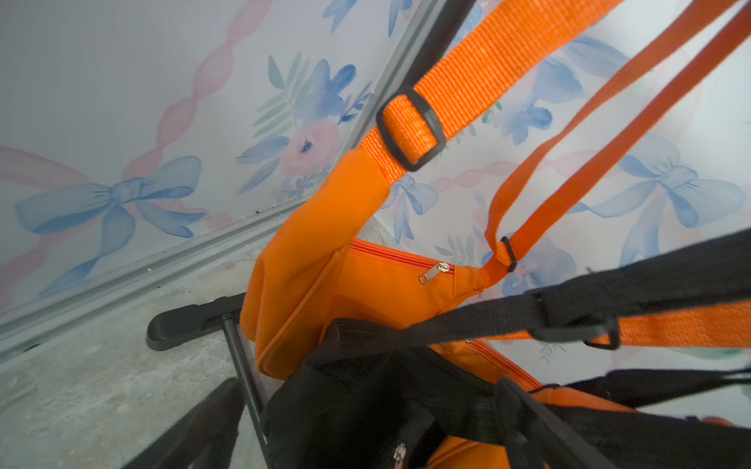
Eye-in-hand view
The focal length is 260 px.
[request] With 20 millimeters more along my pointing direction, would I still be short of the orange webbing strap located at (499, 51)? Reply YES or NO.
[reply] YES
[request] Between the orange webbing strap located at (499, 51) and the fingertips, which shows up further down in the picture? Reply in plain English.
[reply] In the picture, the fingertips appear further down.
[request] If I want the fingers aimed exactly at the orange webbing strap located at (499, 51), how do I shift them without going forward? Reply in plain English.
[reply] Before approaching the orange webbing strap located at (499, 51), the arm must first move 41 millimeters right and 100 millimeters up.
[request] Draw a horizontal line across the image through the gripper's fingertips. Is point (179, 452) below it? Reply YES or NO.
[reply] YES.
